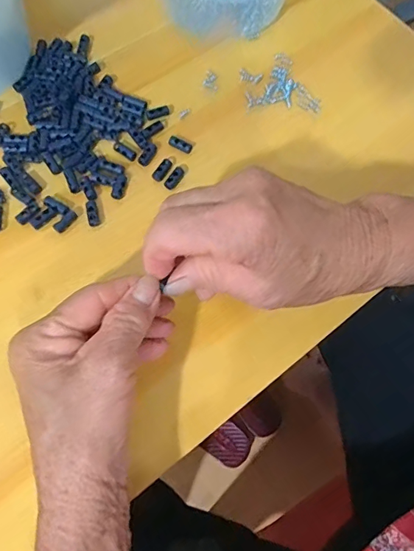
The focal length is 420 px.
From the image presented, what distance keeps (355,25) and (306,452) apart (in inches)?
24.60

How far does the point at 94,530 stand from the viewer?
0.622 feet

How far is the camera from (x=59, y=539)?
0.598 feet

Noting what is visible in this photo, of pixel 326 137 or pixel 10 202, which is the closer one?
pixel 10 202

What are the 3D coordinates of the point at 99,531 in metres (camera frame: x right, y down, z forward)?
(-0.048, 0.115, 0.191)

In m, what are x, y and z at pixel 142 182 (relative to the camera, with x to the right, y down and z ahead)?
(-0.049, -0.070, 0.319)

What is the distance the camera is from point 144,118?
1.098 feet

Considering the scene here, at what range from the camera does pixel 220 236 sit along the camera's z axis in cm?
19.5

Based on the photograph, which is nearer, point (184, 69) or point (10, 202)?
point (10, 202)

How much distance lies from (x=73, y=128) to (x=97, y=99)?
1.28 inches

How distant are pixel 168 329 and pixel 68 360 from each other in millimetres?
67

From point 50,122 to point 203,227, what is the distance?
201 millimetres

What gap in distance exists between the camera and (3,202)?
30.6cm

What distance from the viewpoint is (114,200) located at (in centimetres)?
31.3

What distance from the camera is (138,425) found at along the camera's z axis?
0.287 m

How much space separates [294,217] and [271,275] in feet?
0.099

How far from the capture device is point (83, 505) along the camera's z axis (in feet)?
0.618

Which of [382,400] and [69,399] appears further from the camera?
[382,400]

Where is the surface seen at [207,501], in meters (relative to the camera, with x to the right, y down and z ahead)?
(0.000, 0.352, 0.661)

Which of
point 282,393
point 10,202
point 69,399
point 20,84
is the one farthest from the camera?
point 282,393

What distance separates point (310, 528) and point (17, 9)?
2.575 feet

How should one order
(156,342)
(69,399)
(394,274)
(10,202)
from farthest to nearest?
(10,202), (156,342), (394,274), (69,399)

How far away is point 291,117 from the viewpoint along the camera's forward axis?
348mm
